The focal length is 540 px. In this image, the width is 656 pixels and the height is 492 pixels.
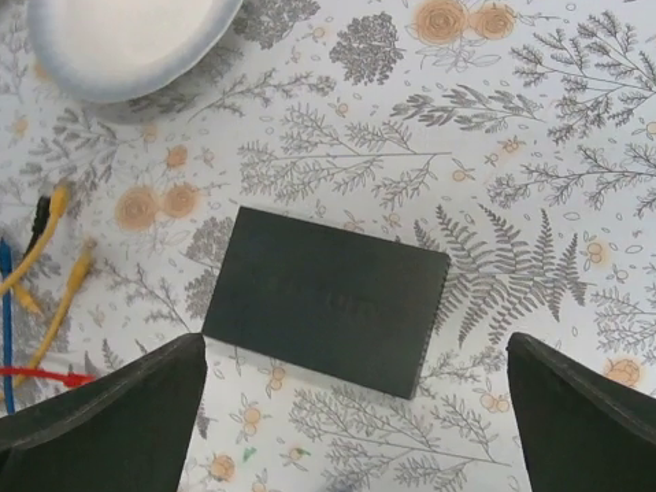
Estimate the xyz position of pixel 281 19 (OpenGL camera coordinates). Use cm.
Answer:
(-3.8, 18.8, -46.3)

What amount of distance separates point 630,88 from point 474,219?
0.466 feet

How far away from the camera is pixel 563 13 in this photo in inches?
15.57

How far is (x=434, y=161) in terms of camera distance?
39.7 centimetres

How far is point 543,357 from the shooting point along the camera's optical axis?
120 mm

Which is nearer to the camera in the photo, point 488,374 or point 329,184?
point 488,374

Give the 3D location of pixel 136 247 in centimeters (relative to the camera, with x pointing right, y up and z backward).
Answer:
(-15.7, -0.2, -45.3)

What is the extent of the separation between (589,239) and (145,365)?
32.2 cm

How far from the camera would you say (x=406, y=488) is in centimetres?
35.1

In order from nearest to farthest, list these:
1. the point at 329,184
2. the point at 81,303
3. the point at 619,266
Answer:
the point at 619,266 < the point at 329,184 < the point at 81,303

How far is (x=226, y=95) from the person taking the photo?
1.515 ft

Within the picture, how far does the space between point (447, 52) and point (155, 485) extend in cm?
38.2

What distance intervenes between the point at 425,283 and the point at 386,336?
0.143ft

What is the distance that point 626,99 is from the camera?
368 mm

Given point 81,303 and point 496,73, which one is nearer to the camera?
point 496,73

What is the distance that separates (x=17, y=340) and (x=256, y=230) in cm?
24.2

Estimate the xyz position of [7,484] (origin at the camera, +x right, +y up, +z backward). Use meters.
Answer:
(-0.040, -0.030, -0.068)

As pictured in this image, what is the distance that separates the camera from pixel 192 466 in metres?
0.397

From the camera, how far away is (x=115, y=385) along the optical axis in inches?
4.11

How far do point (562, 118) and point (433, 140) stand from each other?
0.302 feet

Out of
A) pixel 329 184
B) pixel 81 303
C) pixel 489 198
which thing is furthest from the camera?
pixel 81 303

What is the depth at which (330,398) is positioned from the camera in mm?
379

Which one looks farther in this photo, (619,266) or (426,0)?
(426,0)
